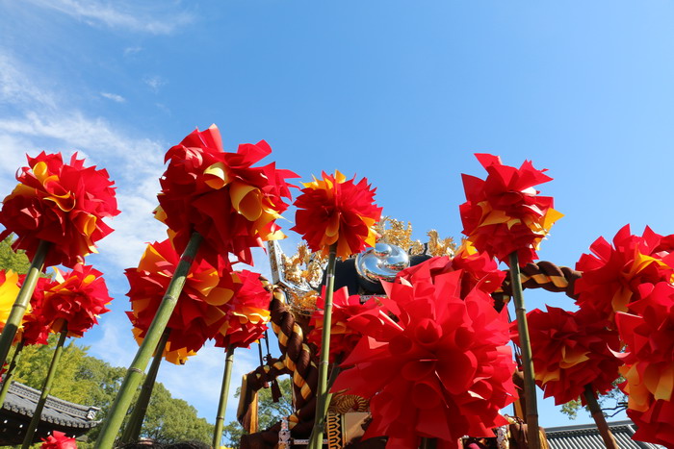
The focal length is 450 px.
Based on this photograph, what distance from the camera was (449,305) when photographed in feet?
3.98

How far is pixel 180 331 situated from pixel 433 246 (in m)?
6.01

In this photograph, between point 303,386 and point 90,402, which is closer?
point 303,386

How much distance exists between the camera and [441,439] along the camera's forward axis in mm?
1242

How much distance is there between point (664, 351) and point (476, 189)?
1.08 m

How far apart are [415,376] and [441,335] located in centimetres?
13

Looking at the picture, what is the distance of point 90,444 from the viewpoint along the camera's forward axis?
24688mm

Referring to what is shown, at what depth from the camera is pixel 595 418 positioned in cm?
198

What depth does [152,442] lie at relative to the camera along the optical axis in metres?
1.50

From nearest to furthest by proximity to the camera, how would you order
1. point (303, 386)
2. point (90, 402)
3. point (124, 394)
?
1. point (124, 394)
2. point (303, 386)
3. point (90, 402)

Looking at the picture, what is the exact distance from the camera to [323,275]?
7.06 metres

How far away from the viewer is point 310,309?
601 cm

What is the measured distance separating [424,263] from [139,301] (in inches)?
42.8

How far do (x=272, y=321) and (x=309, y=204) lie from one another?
104 inches

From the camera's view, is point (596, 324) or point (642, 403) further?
point (596, 324)

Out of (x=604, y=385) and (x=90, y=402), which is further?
(x=90, y=402)

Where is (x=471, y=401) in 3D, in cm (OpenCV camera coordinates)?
(36, 48, 121)

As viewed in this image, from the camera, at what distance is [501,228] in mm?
2104

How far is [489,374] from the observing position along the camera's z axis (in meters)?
1.22

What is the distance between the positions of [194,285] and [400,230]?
612 cm

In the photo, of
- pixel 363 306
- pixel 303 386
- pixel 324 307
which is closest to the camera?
pixel 324 307

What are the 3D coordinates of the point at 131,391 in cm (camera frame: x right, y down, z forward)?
(-47, 39, 104)

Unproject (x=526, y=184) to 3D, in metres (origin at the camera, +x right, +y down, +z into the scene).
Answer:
(0.92, -0.20, 2.18)
